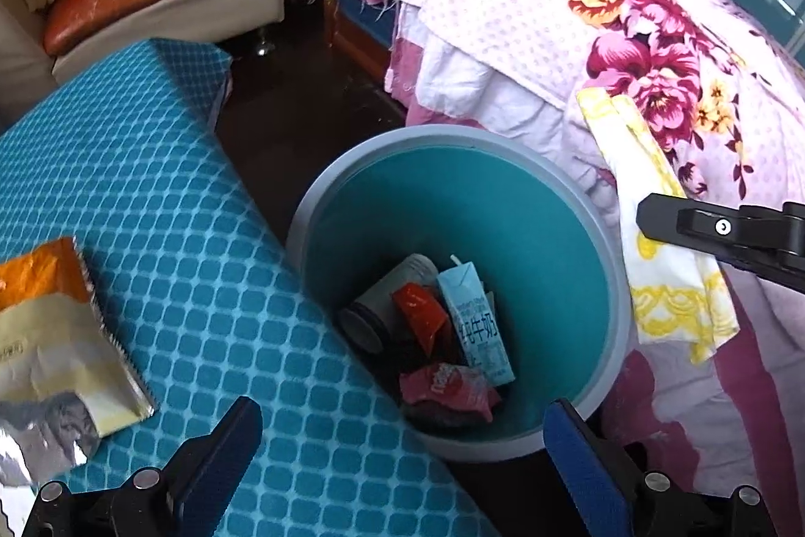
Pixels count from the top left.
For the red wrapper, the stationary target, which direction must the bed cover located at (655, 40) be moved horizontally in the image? left
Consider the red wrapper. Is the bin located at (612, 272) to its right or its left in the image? right
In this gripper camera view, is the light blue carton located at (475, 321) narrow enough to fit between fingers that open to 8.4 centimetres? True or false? True
